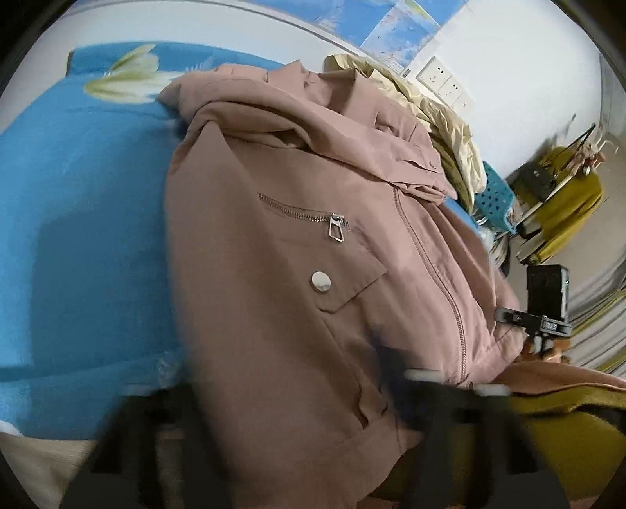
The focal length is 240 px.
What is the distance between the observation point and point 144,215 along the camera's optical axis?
0.396 feet

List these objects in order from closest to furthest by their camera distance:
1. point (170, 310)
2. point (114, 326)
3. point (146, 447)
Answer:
point (146, 447)
point (114, 326)
point (170, 310)

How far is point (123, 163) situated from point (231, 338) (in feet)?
0.518

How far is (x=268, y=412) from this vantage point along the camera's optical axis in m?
0.075

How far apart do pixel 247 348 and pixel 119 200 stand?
5.05 inches

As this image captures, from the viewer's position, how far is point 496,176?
70.2 centimetres

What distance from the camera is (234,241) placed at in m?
0.103

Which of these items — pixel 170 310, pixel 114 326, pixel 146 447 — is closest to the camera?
pixel 146 447

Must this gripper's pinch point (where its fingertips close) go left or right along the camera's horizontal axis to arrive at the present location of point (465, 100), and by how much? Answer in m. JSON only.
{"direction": "right", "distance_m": 0.428}

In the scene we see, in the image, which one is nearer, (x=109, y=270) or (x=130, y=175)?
(x=109, y=270)

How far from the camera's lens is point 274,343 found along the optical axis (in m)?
0.091

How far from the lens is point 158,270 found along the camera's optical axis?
0.113 metres

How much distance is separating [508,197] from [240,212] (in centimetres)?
100.1

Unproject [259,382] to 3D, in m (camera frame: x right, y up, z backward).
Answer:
(-0.019, -0.040, -0.080)

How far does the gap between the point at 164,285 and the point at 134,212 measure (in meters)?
0.056

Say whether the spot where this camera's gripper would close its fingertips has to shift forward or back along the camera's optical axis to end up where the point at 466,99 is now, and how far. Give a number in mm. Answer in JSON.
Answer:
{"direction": "forward", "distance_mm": 310}

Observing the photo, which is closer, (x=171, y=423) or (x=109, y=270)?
(x=171, y=423)

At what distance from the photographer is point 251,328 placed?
90 mm

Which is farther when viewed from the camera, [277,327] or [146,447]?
[277,327]

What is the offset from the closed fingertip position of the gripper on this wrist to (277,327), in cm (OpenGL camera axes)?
(-1.4, 1.3, 3.6)

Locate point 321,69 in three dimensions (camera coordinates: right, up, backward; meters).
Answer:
(0.018, 0.406, -0.360)

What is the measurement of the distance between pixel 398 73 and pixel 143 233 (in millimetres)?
583

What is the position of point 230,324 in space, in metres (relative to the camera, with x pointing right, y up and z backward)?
(-0.031, -0.020, -0.087)

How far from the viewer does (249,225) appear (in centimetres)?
10.8

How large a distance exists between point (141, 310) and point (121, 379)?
1.46 inches

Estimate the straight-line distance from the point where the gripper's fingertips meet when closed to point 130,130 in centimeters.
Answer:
22.7

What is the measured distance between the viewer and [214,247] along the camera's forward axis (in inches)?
3.90
